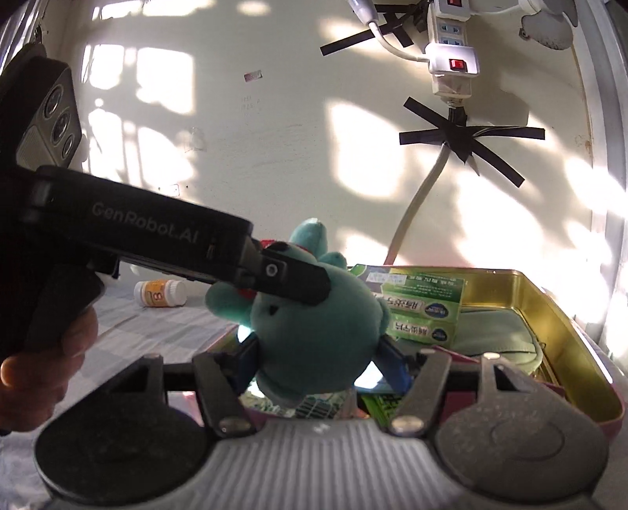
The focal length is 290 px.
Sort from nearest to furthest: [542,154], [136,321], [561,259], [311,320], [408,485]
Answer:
[408,485], [311,320], [542,154], [561,259], [136,321]

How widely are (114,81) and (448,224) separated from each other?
0.796m

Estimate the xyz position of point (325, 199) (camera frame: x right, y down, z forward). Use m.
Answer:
(0.008, -0.109, 0.446)

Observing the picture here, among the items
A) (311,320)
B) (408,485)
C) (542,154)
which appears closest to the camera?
(408,485)

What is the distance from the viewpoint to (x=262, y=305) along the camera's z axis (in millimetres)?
130

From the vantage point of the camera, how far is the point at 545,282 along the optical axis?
387 millimetres

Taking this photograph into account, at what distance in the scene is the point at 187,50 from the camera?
40.7 centimetres

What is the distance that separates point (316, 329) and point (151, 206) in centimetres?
8.0

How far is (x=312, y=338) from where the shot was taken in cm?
12.1

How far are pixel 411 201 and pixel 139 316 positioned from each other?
20.16 inches

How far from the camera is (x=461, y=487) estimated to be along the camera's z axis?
0.036 metres

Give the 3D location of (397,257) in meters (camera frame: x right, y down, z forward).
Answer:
(0.118, -0.019, 0.446)

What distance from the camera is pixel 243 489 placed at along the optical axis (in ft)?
0.123

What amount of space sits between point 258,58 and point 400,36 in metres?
0.234

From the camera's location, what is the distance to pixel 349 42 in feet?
1.152

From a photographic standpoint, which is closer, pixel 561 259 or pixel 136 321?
pixel 561 259

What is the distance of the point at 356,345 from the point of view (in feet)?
0.390

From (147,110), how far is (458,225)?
0.637 metres

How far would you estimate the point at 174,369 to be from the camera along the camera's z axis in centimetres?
8.2

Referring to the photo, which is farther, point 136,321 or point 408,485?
point 136,321

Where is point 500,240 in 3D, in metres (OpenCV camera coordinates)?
(0.279, -0.045, 0.393)

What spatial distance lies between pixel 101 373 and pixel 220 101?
0.472 m
